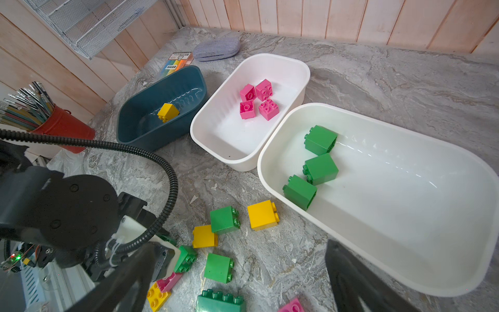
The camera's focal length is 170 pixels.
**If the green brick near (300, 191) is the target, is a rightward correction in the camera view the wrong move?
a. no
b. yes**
a

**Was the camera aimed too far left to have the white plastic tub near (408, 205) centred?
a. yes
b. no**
a

